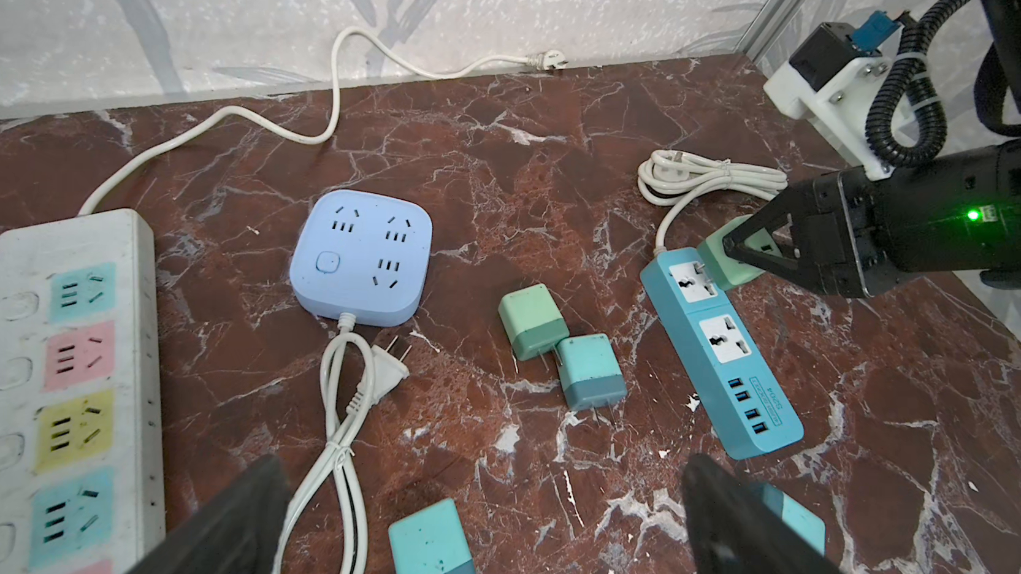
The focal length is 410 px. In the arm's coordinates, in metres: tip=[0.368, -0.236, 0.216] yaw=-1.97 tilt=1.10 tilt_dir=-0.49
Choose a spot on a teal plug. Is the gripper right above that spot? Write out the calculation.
Teal plug: pixel (427, 538)
Where the gripper would land: (423, 531)
Offset right in the image ~ 0.002 m
Offset up in the image ~ -0.003 m
Image right, in the arm's axes = (cos(yaw), sin(yaw)) = (cos(-1.97), sin(-1.97)) = (-0.389, -0.921)
Image up, in the arm's axes = (-sin(yaw), cos(yaw)) = (0.921, -0.389)
Move = offset right * image right + offset up * image up = 0.002 * (-0.389, -0.921) + (-0.003) * (0.921, -0.389) = (-0.004, -0.001) m
Goal = tip + move = (0.368, -0.236) + (-0.004, -0.001) = (0.364, -0.237) m
Distance to move = sqrt((-0.004)**2 + (-0.001)**2) = 0.004 m
Lined up (within 0.02 m)? 0.004 < 0.02, so yes
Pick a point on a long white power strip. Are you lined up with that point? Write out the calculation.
Long white power strip: pixel (59, 505)
Where the gripper would land: (423, 531)
Offset right in the image ~ -0.189 m
Offset up in the image ~ 0.010 m
Image right, in the arm's axes = (cos(yaw), sin(yaw)) = (cos(-1.97), sin(-1.97)) = (-0.389, -0.921)
Image up, in the arm's axes = (-sin(yaw), cos(yaw)) = (0.921, -0.389)
Move = offset right * image right + offset up * image up = -0.189 * (-0.389, -0.921) + 0.010 * (0.921, -0.389) = (0.083, 0.170) m
Goal = tip + move = (0.368, -0.236) + (0.083, 0.170) = (0.451, -0.066) m
Distance to move = sqrt(0.083**2 + 0.170**2) = 0.189 m
Lined up (within 0.02 m)? 0.189 >= 0.02, so no
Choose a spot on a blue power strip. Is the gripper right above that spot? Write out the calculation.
Blue power strip: pixel (750, 410)
Where the gripper would land: (423, 531)
Offset right in the image ~ 0.237 m
Offset up in the image ~ 0.071 m
Image right, in the arm's axes = (cos(yaw), sin(yaw)) = (cos(-1.97), sin(-1.97)) = (-0.389, -0.921)
Image up, in the arm's axes = (-sin(yaw), cos(yaw)) = (0.921, -0.389)
Move = offset right * image right + offset up * image up = 0.237 * (-0.389, -0.921) + 0.071 * (0.921, -0.389) = (-0.027, -0.246) m
Goal = tip + move = (0.368, -0.236) + (-0.027, -0.246) = (0.341, -0.482) m
Distance to move = sqrt((-0.027)**2 + (-0.246)**2) = 0.247 m
Lined up (within 0.02 m)? 0.247 >= 0.02, so no
